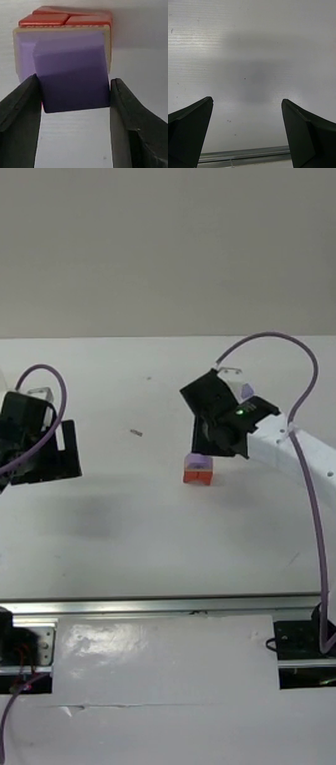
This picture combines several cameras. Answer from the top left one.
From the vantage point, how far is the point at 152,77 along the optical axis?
0.28 metres

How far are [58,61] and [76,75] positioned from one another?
1.0 cm

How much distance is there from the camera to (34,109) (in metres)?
0.13

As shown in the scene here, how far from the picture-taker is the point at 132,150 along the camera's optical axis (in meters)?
0.07

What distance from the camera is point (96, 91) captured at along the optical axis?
0.14m

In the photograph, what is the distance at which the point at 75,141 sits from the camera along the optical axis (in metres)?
0.30

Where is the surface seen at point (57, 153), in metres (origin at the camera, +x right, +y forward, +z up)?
(-0.024, 0.309, -0.063)

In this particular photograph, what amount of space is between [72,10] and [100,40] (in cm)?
13.1

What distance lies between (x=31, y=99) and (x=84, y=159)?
0.644 feet

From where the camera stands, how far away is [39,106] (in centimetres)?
13.9

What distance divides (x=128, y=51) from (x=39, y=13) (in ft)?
0.27

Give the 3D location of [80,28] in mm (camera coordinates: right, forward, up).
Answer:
(-2, 196, 34)

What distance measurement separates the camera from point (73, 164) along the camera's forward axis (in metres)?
0.31

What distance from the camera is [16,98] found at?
0.381 ft

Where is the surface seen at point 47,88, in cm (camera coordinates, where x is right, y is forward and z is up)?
(-1.6, 14.1, -0.2)

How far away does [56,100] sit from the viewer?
0.473 ft

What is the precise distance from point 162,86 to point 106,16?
0.267ft
